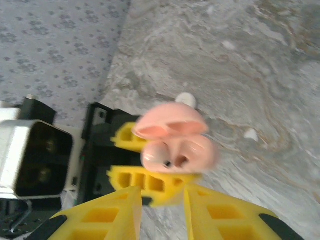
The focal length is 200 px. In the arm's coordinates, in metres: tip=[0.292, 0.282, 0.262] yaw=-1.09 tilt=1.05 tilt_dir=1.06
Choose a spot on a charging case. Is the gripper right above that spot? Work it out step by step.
Charging case: pixel (176, 137)
Spot straight below the gripper: (288, 193)
Gap right in the picture ≈ -0.004 m
Gap up in the picture ≈ 0.033 m
Picture right, in the arm's axes = (cos(yaw), sin(yaw)) = (cos(-1.09), sin(-1.09)) = (0.462, -0.887)
Picture up, in the arm's axes = (-sin(yaw), cos(yaw)) = (0.887, 0.462)
Move = gap right × picture right + gap up × picture up = -0.004 × (0.462, -0.887) + 0.033 × (0.887, 0.462) = (0.027, 0.019) m
Target = tip + move = (0.292, 0.282) + (0.027, 0.019) = (0.319, 0.301) m
Length of the move = √(0.027² + 0.019²) = 0.033 m
Lined up (within 0.02 m)? 0.033 ≥ 0.02, so no
